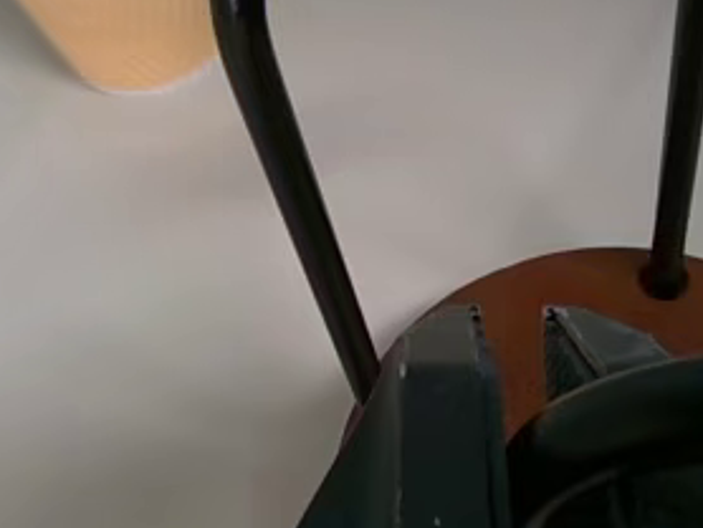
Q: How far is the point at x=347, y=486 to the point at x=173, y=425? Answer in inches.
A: 6.7
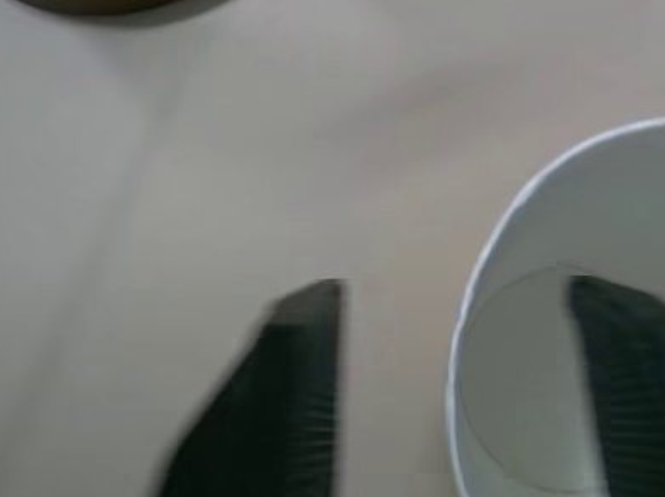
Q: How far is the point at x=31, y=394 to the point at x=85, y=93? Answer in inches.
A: 3.0
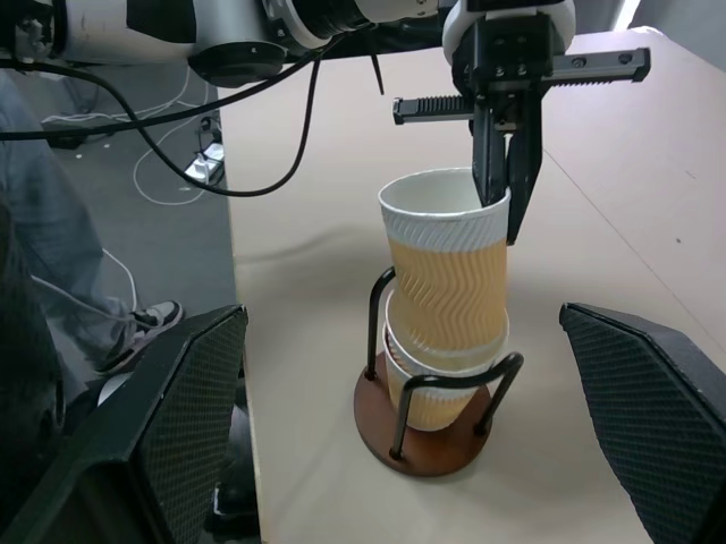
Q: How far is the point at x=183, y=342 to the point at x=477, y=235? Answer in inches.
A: 5.7
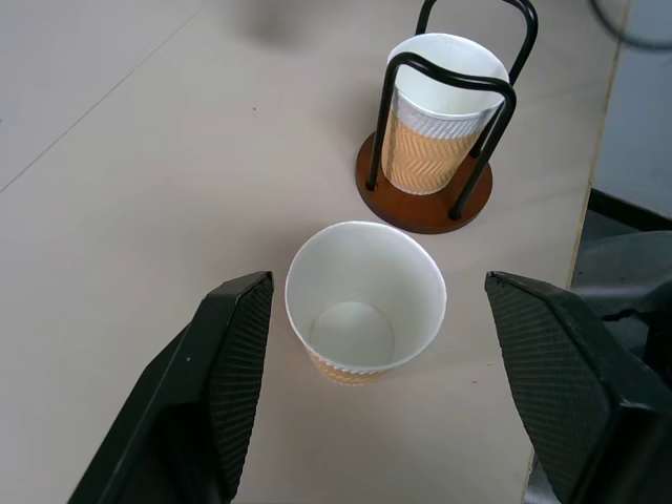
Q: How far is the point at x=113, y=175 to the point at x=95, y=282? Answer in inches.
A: 3.6
